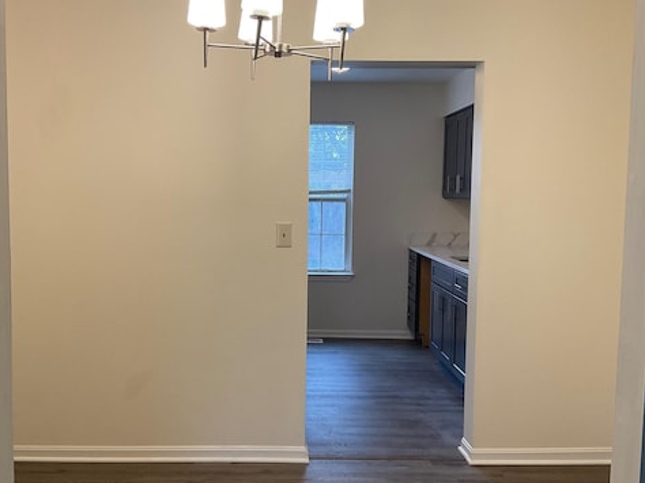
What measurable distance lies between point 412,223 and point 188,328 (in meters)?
3.49

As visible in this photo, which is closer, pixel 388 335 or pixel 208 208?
pixel 208 208

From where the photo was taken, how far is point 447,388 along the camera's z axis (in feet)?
14.7

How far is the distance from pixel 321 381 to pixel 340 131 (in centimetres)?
272

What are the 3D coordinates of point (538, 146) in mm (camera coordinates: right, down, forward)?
(1108, -490, 3157)

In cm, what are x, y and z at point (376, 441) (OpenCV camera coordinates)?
(31, 116, 348)

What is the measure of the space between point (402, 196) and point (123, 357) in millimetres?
3700

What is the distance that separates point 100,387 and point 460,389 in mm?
2561

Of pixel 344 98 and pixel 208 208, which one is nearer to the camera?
pixel 208 208

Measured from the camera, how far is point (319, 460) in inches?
126

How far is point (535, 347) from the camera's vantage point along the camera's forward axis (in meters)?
3.24

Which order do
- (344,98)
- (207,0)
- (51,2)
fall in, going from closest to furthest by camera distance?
1. (207,0)
2. (51,2)
3. (344,98)

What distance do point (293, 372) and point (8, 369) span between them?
214cm

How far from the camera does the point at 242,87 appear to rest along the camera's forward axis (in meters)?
3.04

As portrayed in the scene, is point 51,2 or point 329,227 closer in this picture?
point 51,2

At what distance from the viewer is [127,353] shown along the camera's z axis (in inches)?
122

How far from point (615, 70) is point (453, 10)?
2.88 ft

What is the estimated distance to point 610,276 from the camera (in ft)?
10.6

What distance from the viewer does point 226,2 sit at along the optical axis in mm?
2981

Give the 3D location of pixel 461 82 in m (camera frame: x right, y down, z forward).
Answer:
(1.26, -1.44, 5.51)

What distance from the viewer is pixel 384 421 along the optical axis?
12.5 ft

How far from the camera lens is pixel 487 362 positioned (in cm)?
322

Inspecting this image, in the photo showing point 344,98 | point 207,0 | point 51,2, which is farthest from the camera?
point 344,98
